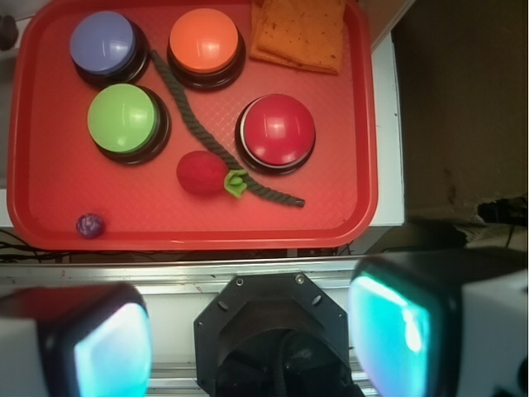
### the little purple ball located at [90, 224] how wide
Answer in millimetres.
27 millimetres

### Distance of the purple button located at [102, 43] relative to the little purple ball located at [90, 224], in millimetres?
187 millimetres

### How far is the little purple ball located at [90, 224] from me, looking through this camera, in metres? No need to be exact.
0.27 metres

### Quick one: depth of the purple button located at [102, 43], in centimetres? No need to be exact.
27 centimetres

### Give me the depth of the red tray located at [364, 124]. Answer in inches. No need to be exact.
12 inches

